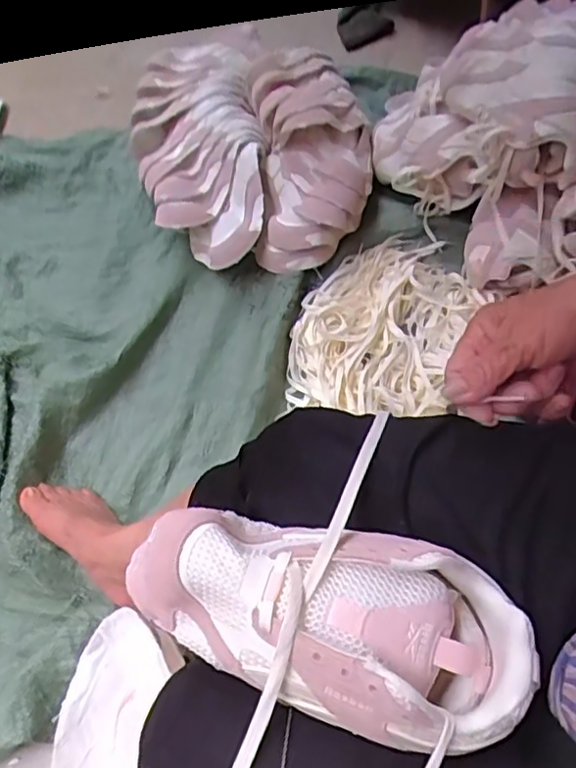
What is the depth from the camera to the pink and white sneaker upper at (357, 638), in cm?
35.2
